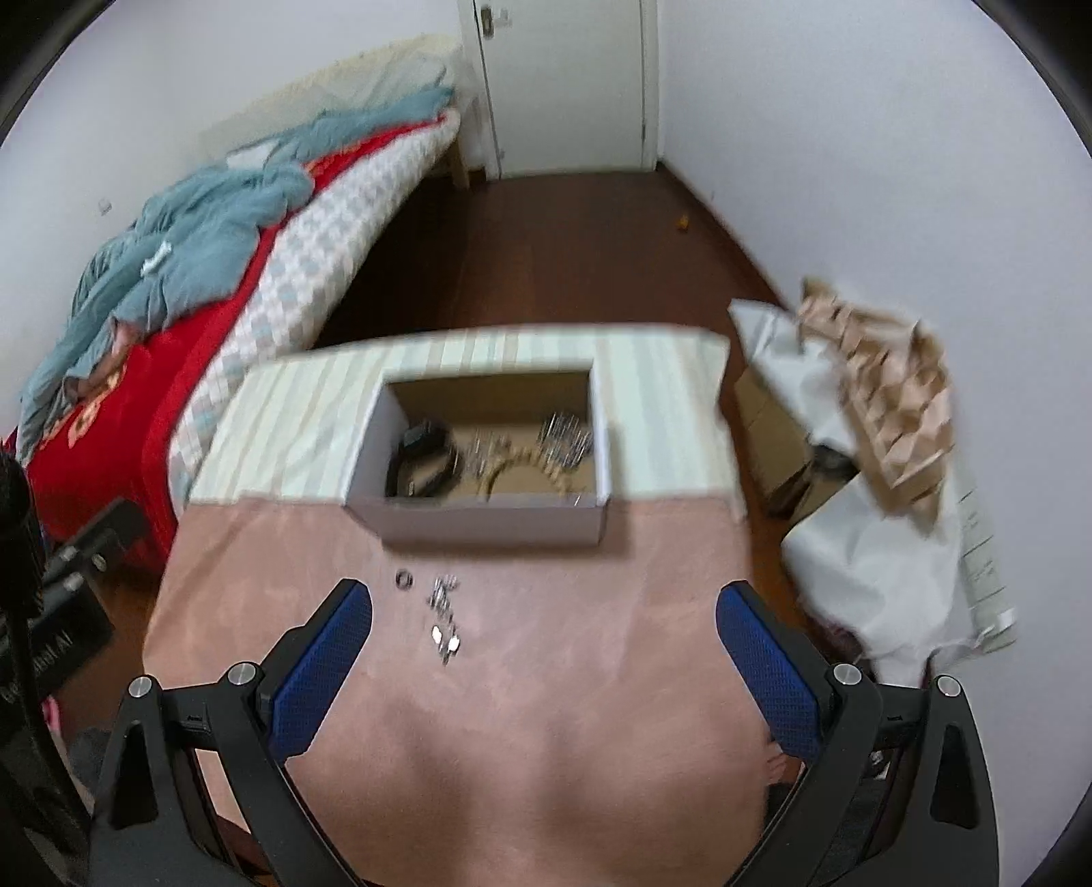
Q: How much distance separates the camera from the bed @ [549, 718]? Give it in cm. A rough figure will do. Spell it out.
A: twenty-five centimetres
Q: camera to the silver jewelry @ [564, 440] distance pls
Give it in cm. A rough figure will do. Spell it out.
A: thirty-six centimetres
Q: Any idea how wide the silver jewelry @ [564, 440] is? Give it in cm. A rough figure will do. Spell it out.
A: five centimetres
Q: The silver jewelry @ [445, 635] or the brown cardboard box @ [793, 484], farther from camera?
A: the brown cardboard box
